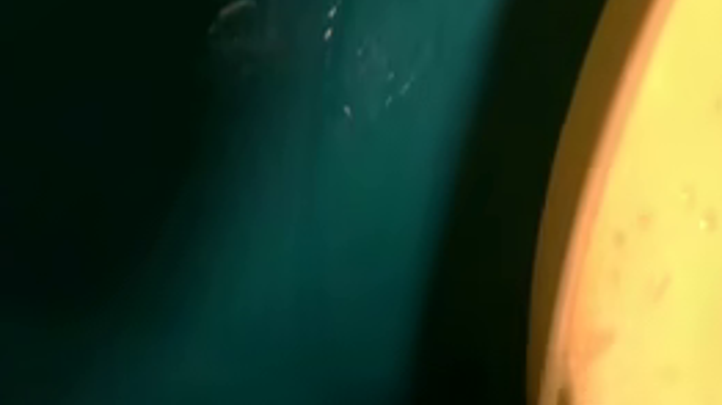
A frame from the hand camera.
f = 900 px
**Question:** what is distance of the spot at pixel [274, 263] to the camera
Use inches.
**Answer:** Approximately 3.4 in

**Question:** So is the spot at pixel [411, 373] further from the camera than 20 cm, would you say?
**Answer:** No

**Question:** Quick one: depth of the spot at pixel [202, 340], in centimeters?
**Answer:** Approximately 8.9 cm

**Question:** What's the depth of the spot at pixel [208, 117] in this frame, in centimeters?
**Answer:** Approximately 8.1 cm

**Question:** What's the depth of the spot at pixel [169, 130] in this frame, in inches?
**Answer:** Approximately 3.2 in

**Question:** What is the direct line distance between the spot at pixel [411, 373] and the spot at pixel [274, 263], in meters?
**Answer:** Approximately 0.020 m

